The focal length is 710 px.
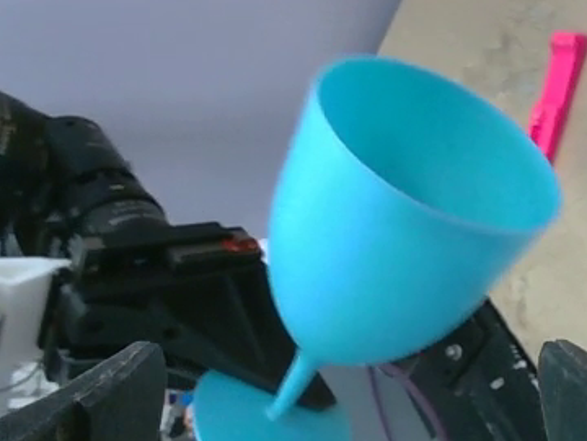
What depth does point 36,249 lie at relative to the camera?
373 mm

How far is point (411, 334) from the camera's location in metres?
0.228

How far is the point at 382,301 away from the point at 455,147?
0.067m

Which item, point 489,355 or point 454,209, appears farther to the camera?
point 489,355

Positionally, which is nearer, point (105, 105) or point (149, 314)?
point (149, 314)

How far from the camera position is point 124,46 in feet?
2.453

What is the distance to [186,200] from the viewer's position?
2.936ft

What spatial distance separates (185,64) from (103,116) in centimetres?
10.5

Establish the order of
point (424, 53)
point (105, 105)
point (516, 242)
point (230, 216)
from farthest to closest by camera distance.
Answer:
point (230, 216) → point (105, 105) → point (424, 53) → point (516, 242)

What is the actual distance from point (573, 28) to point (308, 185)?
1.372 feet

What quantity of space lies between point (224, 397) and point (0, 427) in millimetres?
228

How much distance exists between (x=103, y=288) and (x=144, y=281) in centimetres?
1.9

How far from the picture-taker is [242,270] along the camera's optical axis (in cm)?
35.2

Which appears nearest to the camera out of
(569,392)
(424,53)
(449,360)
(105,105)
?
(569,392)

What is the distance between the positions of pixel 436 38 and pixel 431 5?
3.9 centimetres

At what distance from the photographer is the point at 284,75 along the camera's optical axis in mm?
820

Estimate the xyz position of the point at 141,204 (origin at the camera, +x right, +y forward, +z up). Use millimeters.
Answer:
(-74, 359, 7)

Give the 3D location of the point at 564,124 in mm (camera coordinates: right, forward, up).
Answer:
(209, 536, 74)

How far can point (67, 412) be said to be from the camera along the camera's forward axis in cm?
10.1

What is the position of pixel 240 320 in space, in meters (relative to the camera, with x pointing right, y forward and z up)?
(-0.025, 0.338, -0.048)

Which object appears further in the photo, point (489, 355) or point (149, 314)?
point (489, 355)

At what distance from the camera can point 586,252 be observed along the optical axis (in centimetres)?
50.2

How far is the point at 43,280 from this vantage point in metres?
0.310
